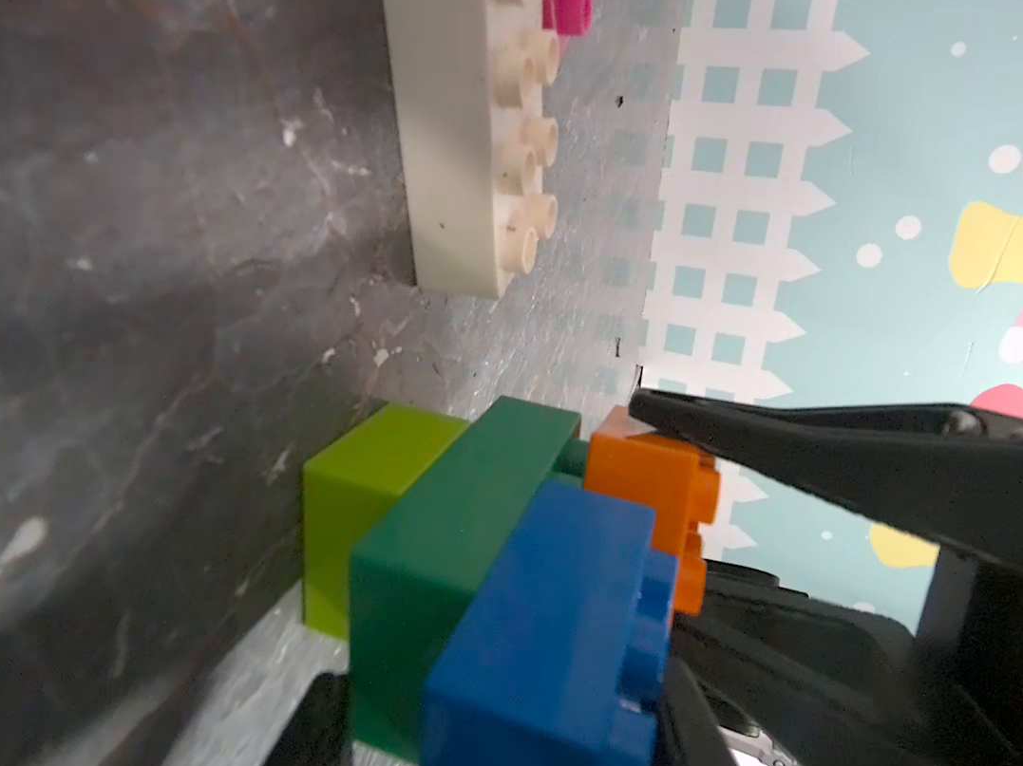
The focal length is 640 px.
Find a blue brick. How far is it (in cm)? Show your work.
Position in the image: (544, 683)
Opposite edges: (424, 696), (654, 730)
Size in the image = √((654 − 424)² + (730 − 696)²) = 232 px
Real size ≈ 2.8 cm
Depth = focal length × real size ÷ size in the image = 640 × 2.8 ÷ 232 = 7.7 cm
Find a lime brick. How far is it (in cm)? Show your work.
Position in the image: (360, 474)
Opposite edges: (304, 590), (408, 406)
Size in the image = √((408 − 304)² + (590 − 406)²) = 211 px
Real size ≈ 3.8 cm
Depth = focal length × real size ÷ size in the image = 640 × 3.8 ÷ 211 = 11.5 cm
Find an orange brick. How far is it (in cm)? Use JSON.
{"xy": [645, 470], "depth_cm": 13.1}
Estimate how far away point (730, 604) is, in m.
0.154
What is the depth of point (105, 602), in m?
0.074
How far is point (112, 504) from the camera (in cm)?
7.3
